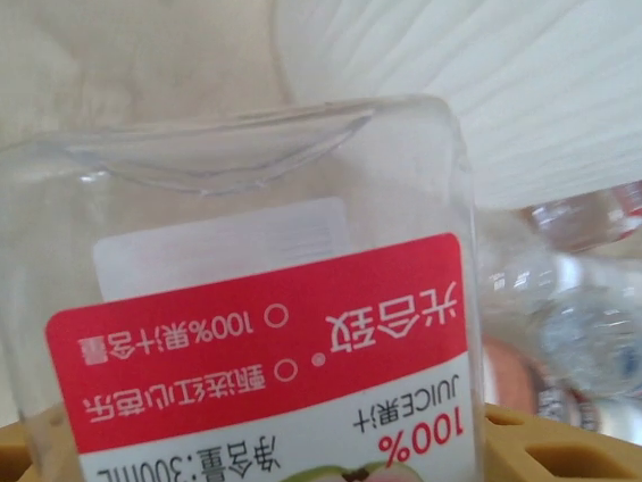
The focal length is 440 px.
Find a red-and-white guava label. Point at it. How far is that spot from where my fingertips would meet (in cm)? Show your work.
Where the fingertips would meet: at (287, 420), depth ≈ 9.4 cm
Red-and-white guava label: at (292, 400), depth ≈ 5.2 cm
Forward = object depth - fingertip depth = 5.2 - 9.4 = -4.2 cm
Right of the fingertips ≈ 0.0 cm
Down from the fingertips ≈ -1.8 cm
Straight-line distance = √(forward² + right² + down²) = √((-4.2)² + 0.0² + (-1.8)²) = 4.6 cm
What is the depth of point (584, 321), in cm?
25.7
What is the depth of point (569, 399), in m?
0.248
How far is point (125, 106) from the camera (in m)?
0.221
